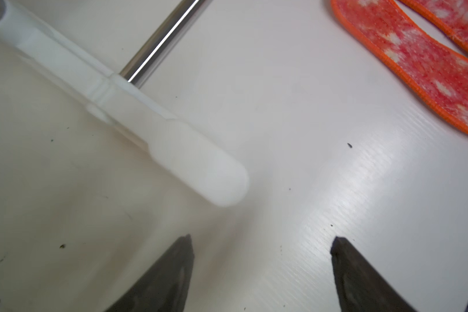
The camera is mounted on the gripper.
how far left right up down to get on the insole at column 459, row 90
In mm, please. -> 202 mm right, then 39 mm up
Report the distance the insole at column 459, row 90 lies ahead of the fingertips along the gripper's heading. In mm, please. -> 135 mm
